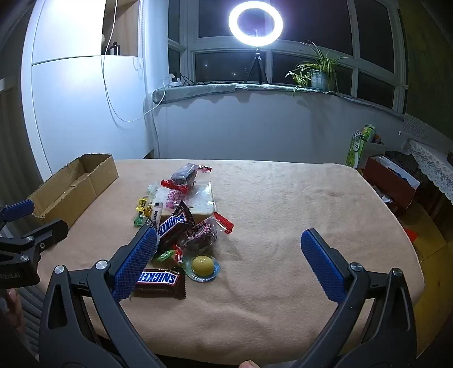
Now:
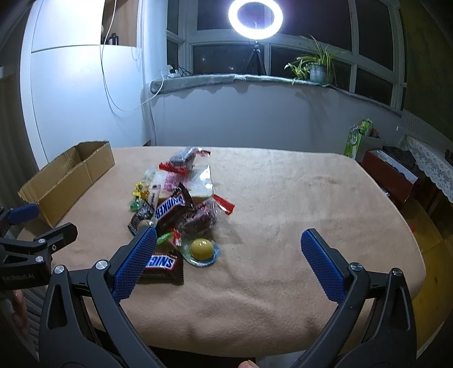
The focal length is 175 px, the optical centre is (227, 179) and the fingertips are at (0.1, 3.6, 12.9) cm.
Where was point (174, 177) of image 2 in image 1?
[176, 194]
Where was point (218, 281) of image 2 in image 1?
[218, 296]
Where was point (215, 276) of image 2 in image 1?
[216, 291]
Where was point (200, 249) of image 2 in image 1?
[201, 266]
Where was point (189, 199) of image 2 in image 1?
[191, 217]
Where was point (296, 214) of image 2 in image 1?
[296, 229]
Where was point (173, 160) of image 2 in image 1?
[174, 177]
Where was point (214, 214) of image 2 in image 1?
[214, 233]
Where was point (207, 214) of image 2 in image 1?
[208, 233]
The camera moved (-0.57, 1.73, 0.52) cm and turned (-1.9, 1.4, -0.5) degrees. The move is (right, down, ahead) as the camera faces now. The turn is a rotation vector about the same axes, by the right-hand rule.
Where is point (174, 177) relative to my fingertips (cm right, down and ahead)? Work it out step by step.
Same point in image 1: (176, 194)
Lens distortion: small
Without the rotation = (176, 194) rotated by (1.9, -1.4, 0.5) degrees = (171, 188)
Shift in y = 188 - 177 = 11 px
Pixels from centre = 188 - 179 = 9 px
Depth = (focal length × move down - pixels from centre × move ahead) / shift = (175 × 1.73 - 9 × 0.52) / 11 = (302.75 - 4.68) / 11 = 298.07 / 11 = 27.1 cm
Right of the camera ≈ -8.4 cm
Down from the camera ≈ -0.3 cm
From the fingertips = (right, down, depth) - fingertips = (-8.4, -0.3, 27.1) - (0.1, 3.6, 12.9) = (-8.5, -3.9, 14.2) cm
Between the fingers? no
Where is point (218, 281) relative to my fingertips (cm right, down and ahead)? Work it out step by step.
Same point in image 1: (218, 296)
Lens distortion: too large to triangulate
Estimated depth ≈ 16.3 cm
Right of the camera ≈ -0.9 cm
Down from the camera ≈ 10.9 cm
From the fingertips = (right, down, depth) - fingertips = (-0.9, 10.9, 16.3) - (0.1, 3.6, 12.9) = (-1.0, 7.3, 3.4) cm
Between the fingers? no
